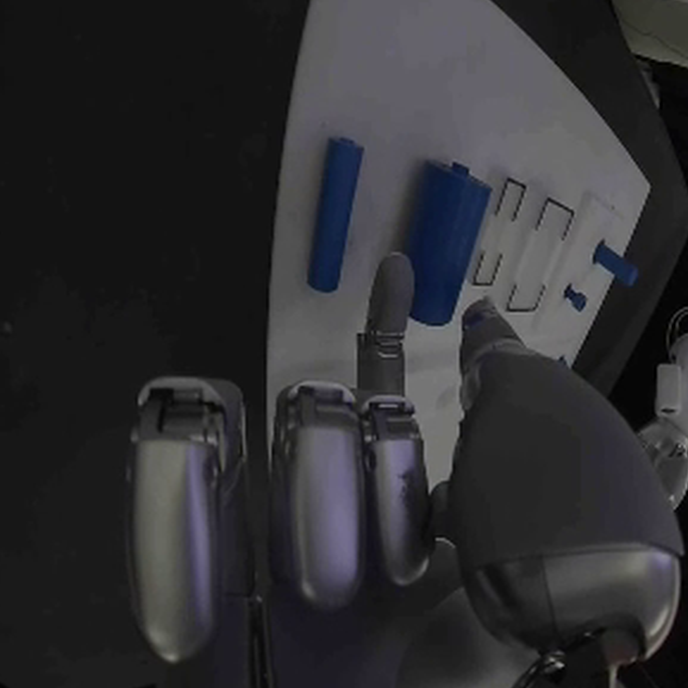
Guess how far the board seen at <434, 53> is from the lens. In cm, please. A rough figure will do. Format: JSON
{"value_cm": 12}
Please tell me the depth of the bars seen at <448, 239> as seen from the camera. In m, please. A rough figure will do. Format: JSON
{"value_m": 0.13}
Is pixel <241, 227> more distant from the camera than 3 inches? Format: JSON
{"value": true}
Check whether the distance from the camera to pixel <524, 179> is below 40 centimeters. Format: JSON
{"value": true}
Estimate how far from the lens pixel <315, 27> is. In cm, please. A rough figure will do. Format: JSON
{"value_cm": 10}
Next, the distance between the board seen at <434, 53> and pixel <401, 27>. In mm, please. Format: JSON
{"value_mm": 19}
